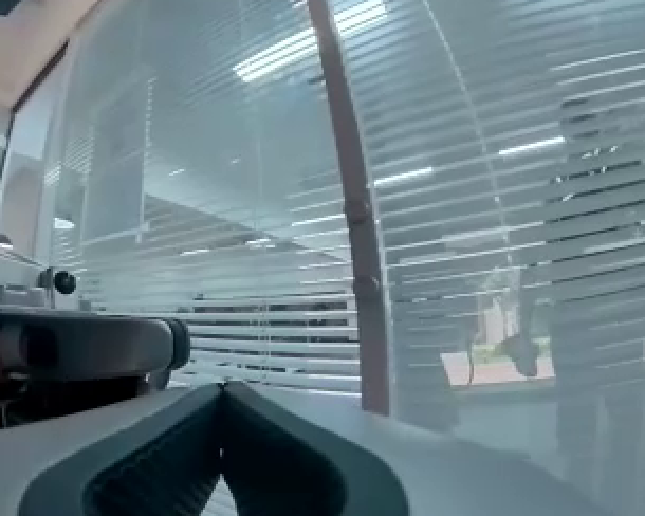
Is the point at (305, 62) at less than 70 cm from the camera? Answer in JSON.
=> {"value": true}
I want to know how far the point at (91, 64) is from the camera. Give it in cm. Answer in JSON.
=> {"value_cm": 79.4}
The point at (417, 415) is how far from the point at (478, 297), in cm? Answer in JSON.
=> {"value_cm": 15.0}
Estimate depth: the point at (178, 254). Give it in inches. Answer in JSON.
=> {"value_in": 22.2}
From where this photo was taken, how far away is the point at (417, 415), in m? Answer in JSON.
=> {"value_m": 0.370}
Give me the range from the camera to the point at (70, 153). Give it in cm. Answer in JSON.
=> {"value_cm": 75.9}
